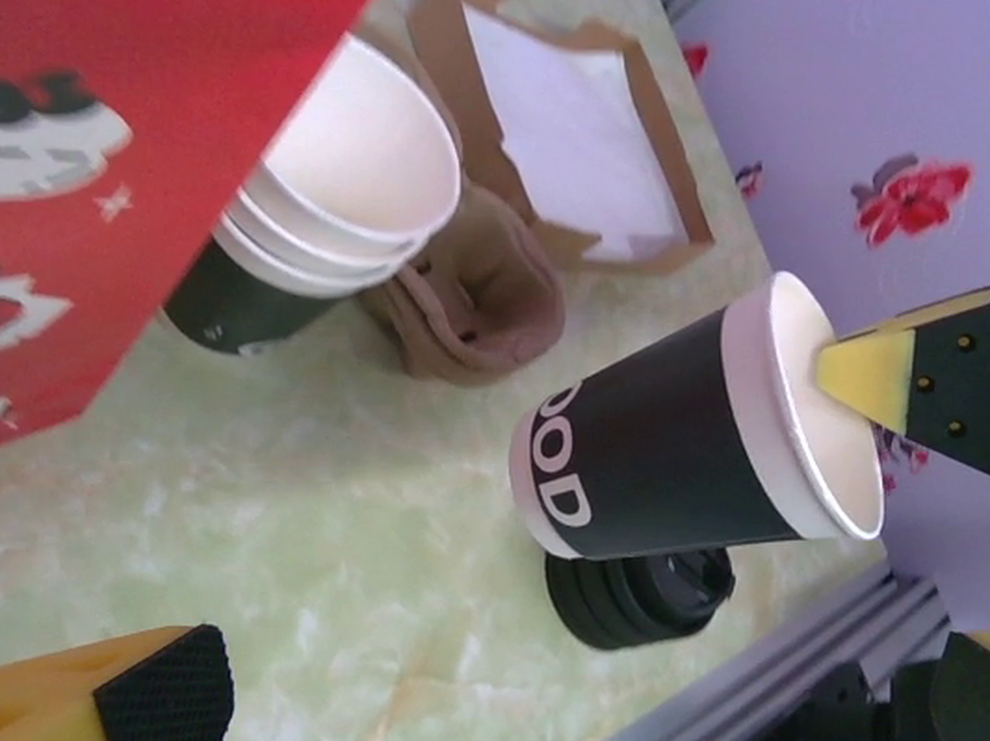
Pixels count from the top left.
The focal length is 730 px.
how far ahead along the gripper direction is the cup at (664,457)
approx. 4.6 in
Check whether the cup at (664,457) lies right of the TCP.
yes
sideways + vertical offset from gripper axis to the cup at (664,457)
right: 1.0 in / down: 2.1 in
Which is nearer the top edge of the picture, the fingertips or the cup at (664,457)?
the cup at (664,457)
